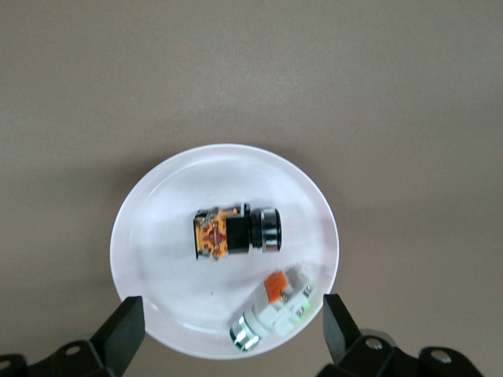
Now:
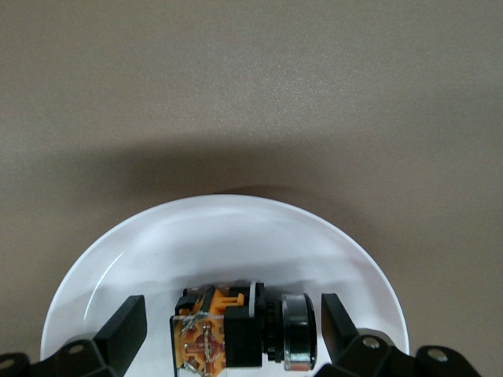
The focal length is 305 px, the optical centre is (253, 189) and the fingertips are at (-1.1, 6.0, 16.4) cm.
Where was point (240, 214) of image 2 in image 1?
[232, 160]
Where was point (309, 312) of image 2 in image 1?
[277, 218]
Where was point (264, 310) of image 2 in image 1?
[249, 217]
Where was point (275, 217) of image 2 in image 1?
[256, 161]
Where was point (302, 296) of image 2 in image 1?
[273, 209]
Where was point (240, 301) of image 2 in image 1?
[234, 212]
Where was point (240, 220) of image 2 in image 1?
[233, 162]
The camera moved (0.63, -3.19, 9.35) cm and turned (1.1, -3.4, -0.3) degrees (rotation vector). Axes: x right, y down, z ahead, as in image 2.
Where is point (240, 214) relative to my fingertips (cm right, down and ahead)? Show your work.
Match in image 1: (232, 160)
Lens distortion: small
With the camera's turn undone = (232, 160) rotated by (-1.1, 3.4, 0.3) degrees = (250, 166)
Shift in y = 166 − 214 = -48 px
Pixels from centre = 166 − 189 = -23 px
Depth = (focal length × move down − pixels from centre × move ahead) ÷ shift = (305 × (-3.19) − (-23) × 9.35) ÷ (-48) = (-972.95 − (-215.05)) ÷ (-48) = -757.9 ÷ (-48) = 15.8 cm
Right of the camera = (x − centre x) × depth ÷ focal length = (240 − 253) × 15.8 ÷ 305 = -0.7 cm
Down from the camera = (y − centre y) × depth ÷ focal length = (214 − 189) × 15.8 ÷ 305 = 1.3 cm
From the fingertips = (right, down, depth) − fingertips = (-0.7, 1.3, 15.8) − (-1.1, 6.0, 16.4) = (0.4, -4.7, -0.6) cm
Would the fingertips close on that exact spot? no
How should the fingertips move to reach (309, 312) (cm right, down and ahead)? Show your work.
Match in image 1: (277, 218)
Lens distortion: small
With the camera's turn undone = (277, 218) rotated by (-1.1, 3.4, 0.3) degrees = (295, 224)
Shift in y = 224 − 312 = -88 px
Pixels from centre = 224 − 189 = 35 px
Depth = (focal length × move down − pixels from centre × move ahead) ÷ shift = (305 × (-3.19) − 35 × 9.35) ÷ (-88) = (-972.95 − 327.25) ÷ (-88) = -1300.2 ÷ (-88) = 14.8 cm
Right of the camera = (x − centre x) × depth ÷ focal length = (309 − 253) × 14.8 ÷ 305 = 2.7 cm
Down from the camera = (y − centre y) × depth ÷ focal length = (312 − 189) × 14.8 ÷ 305 = 6.0 cm
From the fingertips = (right, down, depth) − fingertips = (2.7, 6.0, 14.8) − (-1.1, 6.0, 16.4) = (3.8, 0.0, -1.6) cm
Would the fingertips close on that exact spot? maybe
